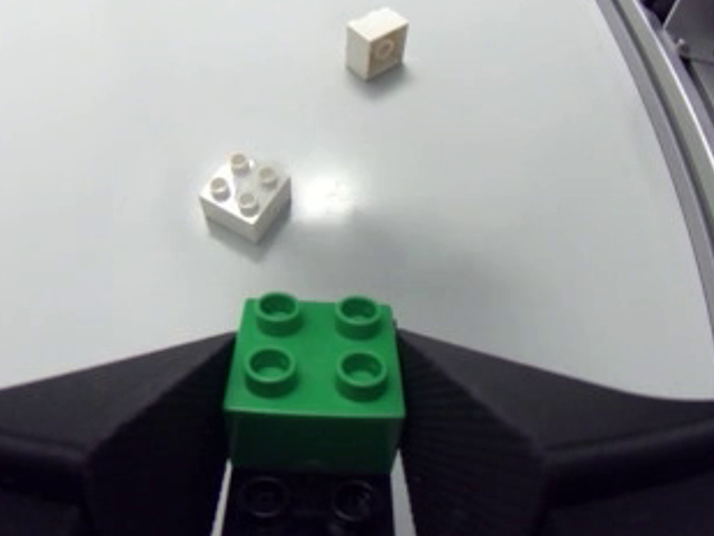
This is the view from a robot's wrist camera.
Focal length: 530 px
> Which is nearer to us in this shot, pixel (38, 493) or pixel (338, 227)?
Pixel (38, 493) is nearer the lens.
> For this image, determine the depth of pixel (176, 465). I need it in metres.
The depth is 0.067 m.
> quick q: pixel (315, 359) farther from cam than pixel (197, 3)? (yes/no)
No.
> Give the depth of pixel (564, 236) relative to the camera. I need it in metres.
It's about 0.258 m away.
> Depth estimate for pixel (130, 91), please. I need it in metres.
0.277 m, roughly.
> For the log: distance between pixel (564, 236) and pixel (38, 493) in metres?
Just about 0.260 m.
